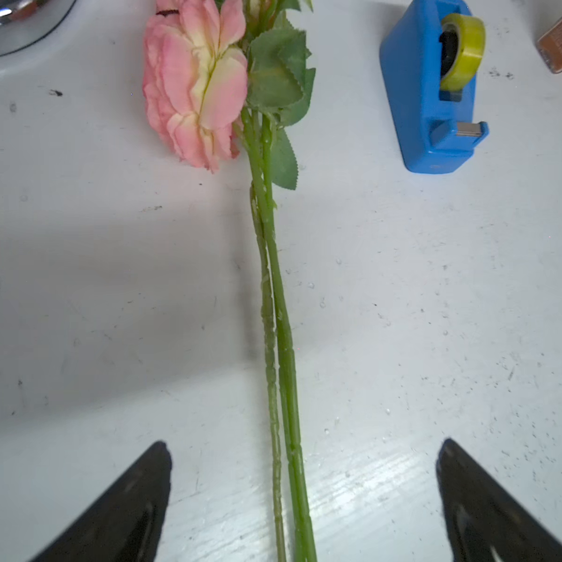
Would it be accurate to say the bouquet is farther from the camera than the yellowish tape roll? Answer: No.
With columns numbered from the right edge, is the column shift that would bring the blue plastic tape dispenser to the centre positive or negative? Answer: Positive.
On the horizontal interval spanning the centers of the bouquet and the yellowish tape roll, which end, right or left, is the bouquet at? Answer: Left.
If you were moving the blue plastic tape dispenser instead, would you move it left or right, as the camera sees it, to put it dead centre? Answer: Left.
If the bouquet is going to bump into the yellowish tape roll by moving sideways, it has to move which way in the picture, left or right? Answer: Right.
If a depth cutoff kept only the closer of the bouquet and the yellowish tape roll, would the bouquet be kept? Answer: Yes.
